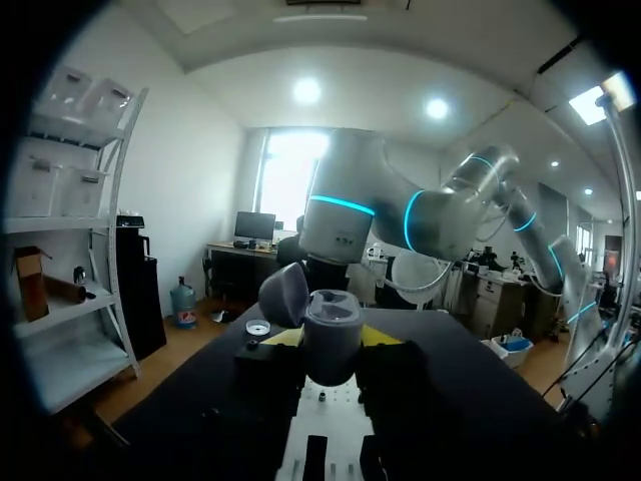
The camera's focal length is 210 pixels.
What's the z-distance of pixel (183, 346) from the camera?
A. 1.3 m
B. 0.7 m
C. 2.2 m

A

What's the depth of pixel (307, 107) in this frame?
A. 3.7 m
B. 6.0 m
C. 2.2 m

C

distance pixel (183, 346) and the case located at (330, 342)
A. 0.6 m
B. 1.0 m
C. 1.8 m

C

how far apart pixel (196, 215) and pixel (196, 223)
In metres, please. No need to be exact.

0.1 m

Measure how far pixel (191, 160) and pixel (475, 256) are from each other.
A. 3.1 m
B. 5.4 m

A

